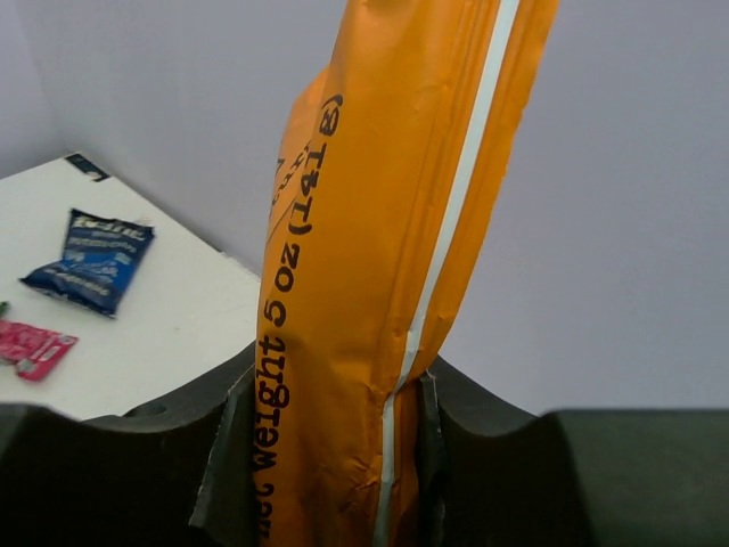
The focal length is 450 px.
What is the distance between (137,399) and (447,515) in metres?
0.677

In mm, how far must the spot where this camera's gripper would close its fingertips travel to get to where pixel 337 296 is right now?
74

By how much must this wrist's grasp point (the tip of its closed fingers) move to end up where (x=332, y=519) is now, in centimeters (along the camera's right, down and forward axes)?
(0.0, 3.1, -6.1)

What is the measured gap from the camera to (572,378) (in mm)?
561

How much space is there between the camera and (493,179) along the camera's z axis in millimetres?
75

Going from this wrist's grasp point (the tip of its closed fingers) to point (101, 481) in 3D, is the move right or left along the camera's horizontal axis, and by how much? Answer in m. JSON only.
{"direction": "left", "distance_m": 0.019}

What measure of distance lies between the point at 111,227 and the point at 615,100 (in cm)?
79.4

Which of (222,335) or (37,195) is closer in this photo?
(222,335)

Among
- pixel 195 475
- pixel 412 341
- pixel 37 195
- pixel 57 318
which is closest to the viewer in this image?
pixel 195 475

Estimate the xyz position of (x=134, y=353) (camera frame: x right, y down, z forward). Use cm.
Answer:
(-35.4, 11.3, 68.2)

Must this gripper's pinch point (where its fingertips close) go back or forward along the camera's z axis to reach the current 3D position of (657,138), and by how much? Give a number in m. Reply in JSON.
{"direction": "forward", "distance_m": 0.234}

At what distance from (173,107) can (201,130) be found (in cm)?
6.2

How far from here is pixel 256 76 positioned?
0.590 meters

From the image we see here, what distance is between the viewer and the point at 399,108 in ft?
0.229

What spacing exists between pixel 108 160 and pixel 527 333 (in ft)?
2.865

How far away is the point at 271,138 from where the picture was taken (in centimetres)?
63.6

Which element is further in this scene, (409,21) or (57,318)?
(57,318)

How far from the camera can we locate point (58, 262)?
2.385 feet

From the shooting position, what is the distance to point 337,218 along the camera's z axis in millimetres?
74

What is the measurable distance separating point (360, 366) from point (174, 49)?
720mm

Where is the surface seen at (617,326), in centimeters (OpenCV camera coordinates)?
(28.1, 5.1, 49.2)

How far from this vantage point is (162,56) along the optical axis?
2.184 ft

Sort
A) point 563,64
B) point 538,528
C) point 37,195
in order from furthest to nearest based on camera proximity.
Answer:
point 37,195 → point 563,64 → point 538,528

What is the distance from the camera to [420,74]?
0.226 ft

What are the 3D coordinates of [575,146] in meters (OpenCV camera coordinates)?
(0.201, -0.127, 0.422)

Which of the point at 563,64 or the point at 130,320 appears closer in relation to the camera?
the point at 563,64

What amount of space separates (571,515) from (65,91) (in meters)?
1.091
